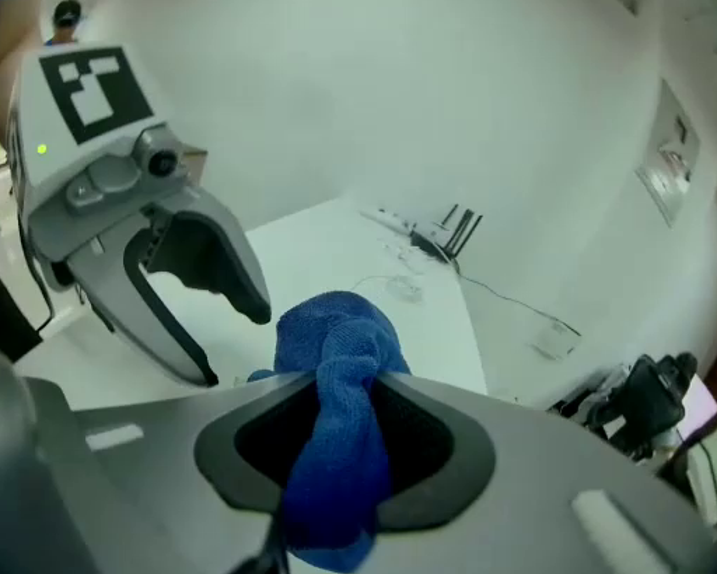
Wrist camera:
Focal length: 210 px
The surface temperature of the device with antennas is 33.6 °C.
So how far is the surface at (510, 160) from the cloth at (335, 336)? about 1076mm
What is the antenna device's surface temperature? 33.6 °C
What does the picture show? A gripper holds a blue cloth over a white table, with another gripper at the left and a device with black antennas at the table's far end.
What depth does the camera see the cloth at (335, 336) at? about 104mm
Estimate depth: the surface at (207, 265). about 138mm
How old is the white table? The photo can't show the table's age.
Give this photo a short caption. Robot gripper holding a blue cloth
